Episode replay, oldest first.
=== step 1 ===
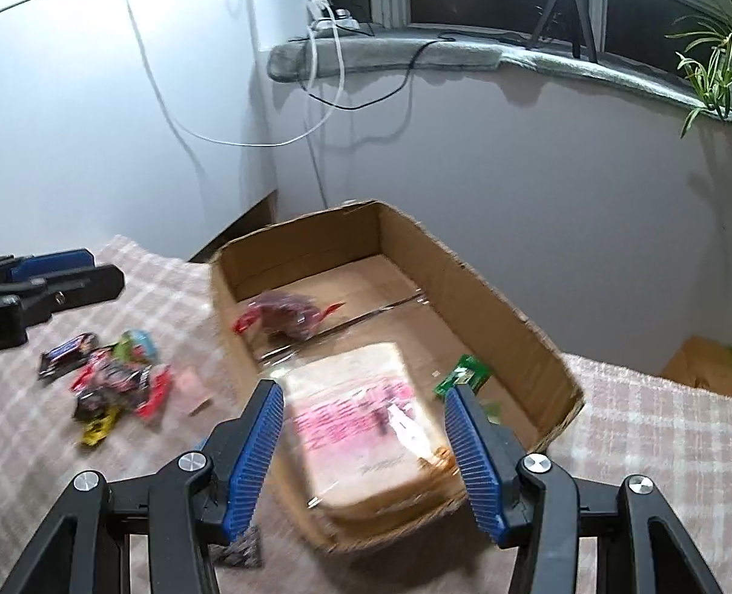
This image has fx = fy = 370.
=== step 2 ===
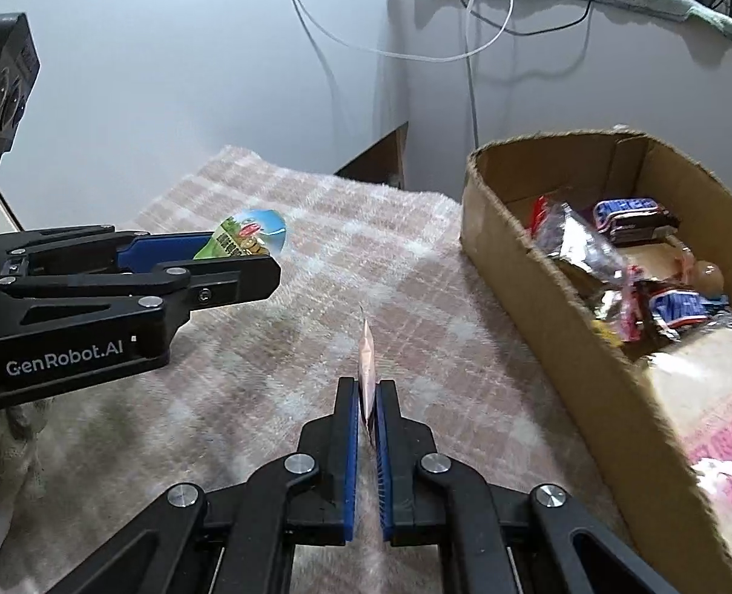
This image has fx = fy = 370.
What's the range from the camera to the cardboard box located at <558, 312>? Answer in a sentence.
As far as I can tell, the cardboard box located at <558, 312> is 12.0 cm from the camera.
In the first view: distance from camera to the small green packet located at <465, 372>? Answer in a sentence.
The z-distance from the camera to the small green packet located at <465, 372> is 25.7 cm.
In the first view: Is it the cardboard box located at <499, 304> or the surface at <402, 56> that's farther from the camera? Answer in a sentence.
Out of the cardboard box located at <499, 304> and the surface at <402, 56>, the one further from the camera is the surface at <402, 56>.
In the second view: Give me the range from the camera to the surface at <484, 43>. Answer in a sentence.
The distance from the camera to the surface at <484, 43> comes out to 46.4 cm.
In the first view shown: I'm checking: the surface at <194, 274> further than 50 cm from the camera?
no
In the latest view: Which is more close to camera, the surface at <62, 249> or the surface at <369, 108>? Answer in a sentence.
Checking the surface at <62, 249> against the surface at <369, 108>, the one with less depth is the surface at <62, 249>.
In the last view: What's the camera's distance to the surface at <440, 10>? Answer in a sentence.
The camera is separated from the surface at <440, 10> by 46.0 cm.
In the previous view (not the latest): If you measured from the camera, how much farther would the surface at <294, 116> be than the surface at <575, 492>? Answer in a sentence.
The extra depth of the surface at <294, 116> over the surface at <575, 492> is 60.3 cm.
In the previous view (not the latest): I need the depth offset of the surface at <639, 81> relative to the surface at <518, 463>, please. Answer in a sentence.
Relative to the camera, the surface at <639, 81> is deeper than the surface at <518, 463> by 29.2 cm.
